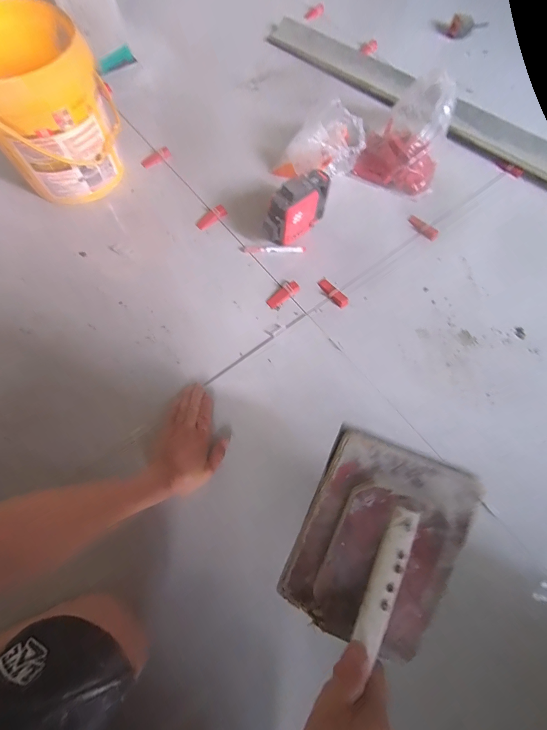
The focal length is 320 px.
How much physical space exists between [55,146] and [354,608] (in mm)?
864

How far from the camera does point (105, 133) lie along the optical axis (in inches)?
25.77

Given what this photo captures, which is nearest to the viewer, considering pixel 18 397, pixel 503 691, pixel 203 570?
pixel 203 570

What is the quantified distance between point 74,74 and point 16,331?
0.461m

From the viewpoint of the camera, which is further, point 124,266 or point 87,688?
point 124,266

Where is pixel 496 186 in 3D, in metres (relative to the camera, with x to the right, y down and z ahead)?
(0.544, -0.433, 0.788)

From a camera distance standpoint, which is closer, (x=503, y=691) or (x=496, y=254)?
(x=496, y=254)

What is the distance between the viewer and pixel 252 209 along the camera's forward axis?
2.310ft

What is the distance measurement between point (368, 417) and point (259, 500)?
250mm

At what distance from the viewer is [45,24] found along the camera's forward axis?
60.1cm

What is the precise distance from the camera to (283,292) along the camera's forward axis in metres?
0.664

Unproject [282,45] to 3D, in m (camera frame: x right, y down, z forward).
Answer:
(0.027, -0.930, 0.943)

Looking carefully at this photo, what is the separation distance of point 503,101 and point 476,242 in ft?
2.288

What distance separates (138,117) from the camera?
3.413 ft

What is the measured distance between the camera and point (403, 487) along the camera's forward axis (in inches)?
13.58

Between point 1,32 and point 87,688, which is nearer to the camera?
point 87,688

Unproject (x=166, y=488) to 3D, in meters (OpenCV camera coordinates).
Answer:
(-0.156, 0.179, 0.470)

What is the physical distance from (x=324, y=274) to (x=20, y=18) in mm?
724

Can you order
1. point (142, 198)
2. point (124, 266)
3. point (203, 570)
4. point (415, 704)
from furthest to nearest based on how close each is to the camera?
1. point (415, 704)
2. point (142, 198)
3. point (124, 266)
4. point (203, 570)

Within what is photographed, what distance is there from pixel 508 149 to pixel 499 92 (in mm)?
402

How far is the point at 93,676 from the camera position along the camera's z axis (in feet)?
1.129

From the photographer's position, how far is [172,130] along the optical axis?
113.9 centimetres

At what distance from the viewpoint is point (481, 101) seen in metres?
1.043
